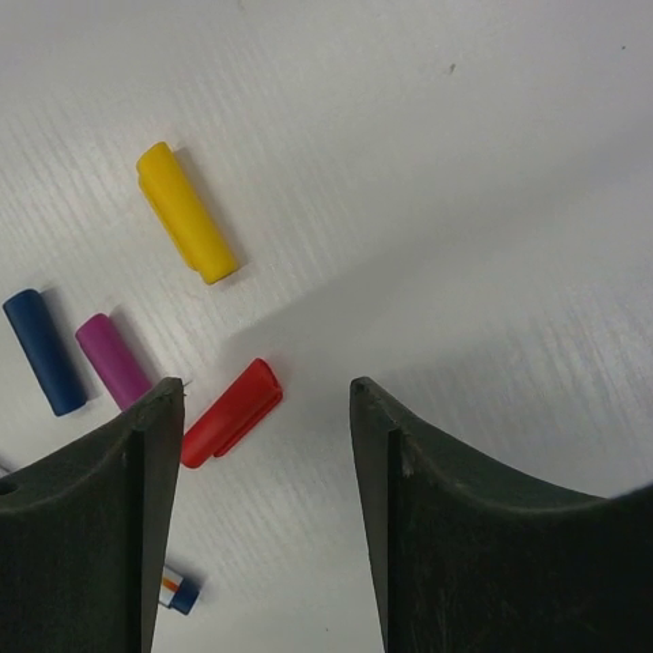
**Question:** Tap the red cap at (x=253, y=395) on its side farthest from the purple cap at (x=99, y=339). Does it scoot left or right as the camera sees it?
**Answer:** Left

**Question:** To push the red cap at (x=253, y=395) away from the blue cap at (x=26, y=312), should I put my hand on the right or left side of the red cap at (x=253, y=395), as seen from the camera?
**Answer:** Left

**Question:** Of the yellow cap at (x=166, y=187) or the blue cap at (x=26, y=312), which one would someone be wrong to call the one on the left in this photo?
**Answer:** The yellow cap

